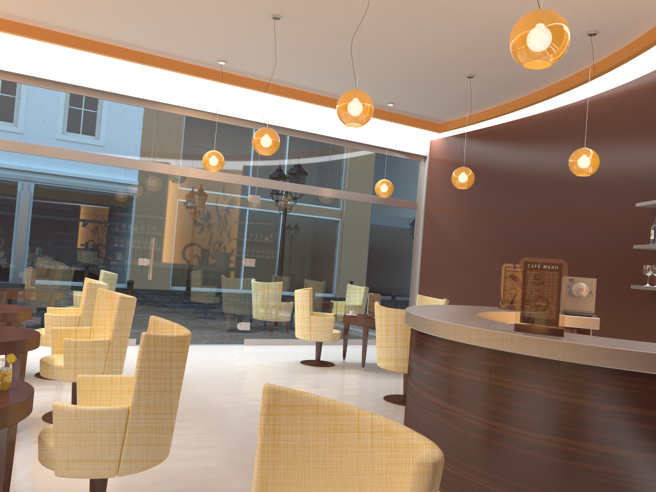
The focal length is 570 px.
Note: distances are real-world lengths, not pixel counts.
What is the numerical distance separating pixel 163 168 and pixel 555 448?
267 inches

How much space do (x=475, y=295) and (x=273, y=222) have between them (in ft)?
11.4

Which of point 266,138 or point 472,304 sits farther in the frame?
point 472,304

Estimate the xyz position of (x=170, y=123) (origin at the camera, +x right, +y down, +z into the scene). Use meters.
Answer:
(-2.31, -1.79, 8.30)

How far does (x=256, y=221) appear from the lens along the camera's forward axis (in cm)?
898

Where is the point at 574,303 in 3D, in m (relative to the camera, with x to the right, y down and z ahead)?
(2.22, 0.52, 5.10)

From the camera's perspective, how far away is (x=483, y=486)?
312 cm

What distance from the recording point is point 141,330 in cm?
814

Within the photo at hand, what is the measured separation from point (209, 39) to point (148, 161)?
2.11 meters

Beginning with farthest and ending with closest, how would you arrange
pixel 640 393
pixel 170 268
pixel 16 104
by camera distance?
pixel 170 268 → pixel 16 104 → pixel 640 393

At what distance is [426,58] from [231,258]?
4.09 metres

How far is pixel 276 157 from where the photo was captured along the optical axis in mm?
9125

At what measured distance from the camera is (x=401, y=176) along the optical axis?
10344mm

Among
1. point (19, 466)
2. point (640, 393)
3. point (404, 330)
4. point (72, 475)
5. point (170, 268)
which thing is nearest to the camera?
point (72, 475)

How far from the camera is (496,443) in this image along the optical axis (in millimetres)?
3079

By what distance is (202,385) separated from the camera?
6010mm

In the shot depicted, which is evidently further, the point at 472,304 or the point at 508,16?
the point at 472,304

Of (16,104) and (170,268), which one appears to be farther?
(170,268)

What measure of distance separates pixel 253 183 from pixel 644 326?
568cm

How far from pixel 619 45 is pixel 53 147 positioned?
7.01 m

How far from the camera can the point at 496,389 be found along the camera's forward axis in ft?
10.2

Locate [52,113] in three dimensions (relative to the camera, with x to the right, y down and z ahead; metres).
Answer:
(-3.65, -1.76, 7.54)

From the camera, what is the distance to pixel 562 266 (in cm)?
307
